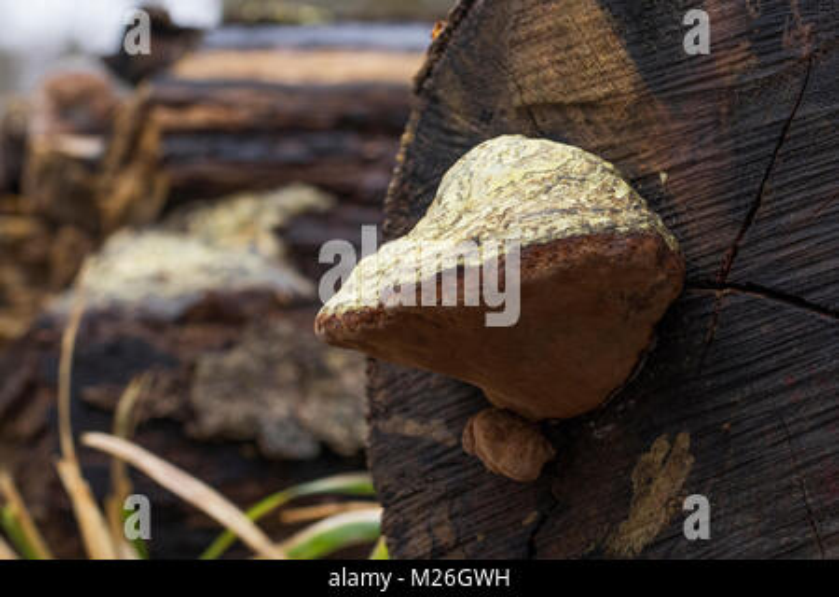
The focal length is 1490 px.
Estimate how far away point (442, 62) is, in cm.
54.8
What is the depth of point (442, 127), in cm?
55.0
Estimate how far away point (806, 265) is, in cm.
48.5
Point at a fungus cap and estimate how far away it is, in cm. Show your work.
Position in the image: (554, 278)
Edges: (316, 323), (677, 249)
Size in pixels = √((677 - 316)² + (323 - 249)²) = 369 px
Physical size ≈ 11.5 cm
Depth = focal length × physical size / size in pixels = 1490 × 11.5 / 369 = 46.4 cm
